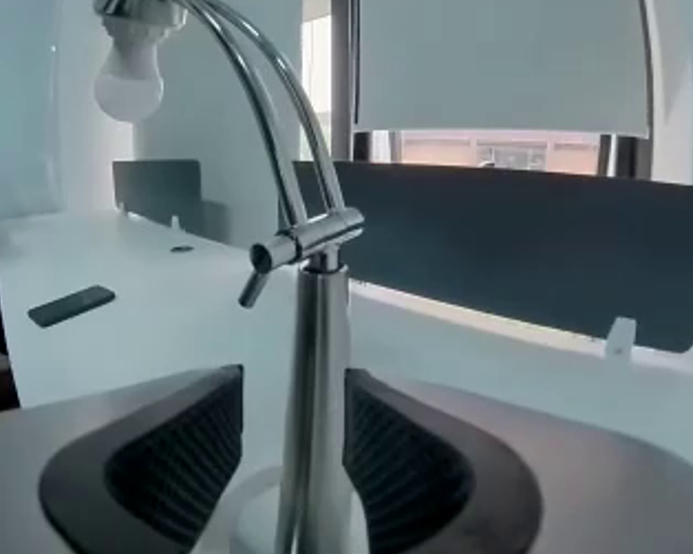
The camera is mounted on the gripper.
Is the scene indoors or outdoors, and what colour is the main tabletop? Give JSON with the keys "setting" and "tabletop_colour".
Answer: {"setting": "indoors", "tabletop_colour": "white"}
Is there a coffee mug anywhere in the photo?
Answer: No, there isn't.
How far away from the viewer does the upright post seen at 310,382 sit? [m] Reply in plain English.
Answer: Depth: 0.150 metres.
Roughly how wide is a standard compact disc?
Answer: A standard compact disc is 12 centimetres across.
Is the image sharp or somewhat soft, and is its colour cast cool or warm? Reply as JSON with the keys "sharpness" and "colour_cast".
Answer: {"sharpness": "somewhat soft", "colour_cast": "cool"}
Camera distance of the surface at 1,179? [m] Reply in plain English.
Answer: 1.054 metres.
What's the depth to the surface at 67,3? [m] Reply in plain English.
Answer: Estimated at 0.977 metres.
